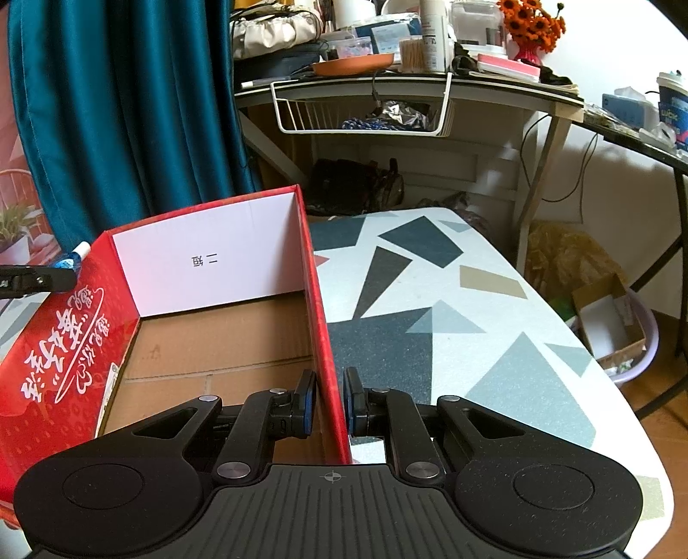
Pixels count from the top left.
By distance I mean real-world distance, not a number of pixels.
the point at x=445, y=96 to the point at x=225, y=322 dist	462 millimeters.
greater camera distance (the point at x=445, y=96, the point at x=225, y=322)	The point at x=445, y=96.
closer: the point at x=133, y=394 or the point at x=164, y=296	The point at x=133, y=394.
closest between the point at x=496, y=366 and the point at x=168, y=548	The point at x=168, y=548.
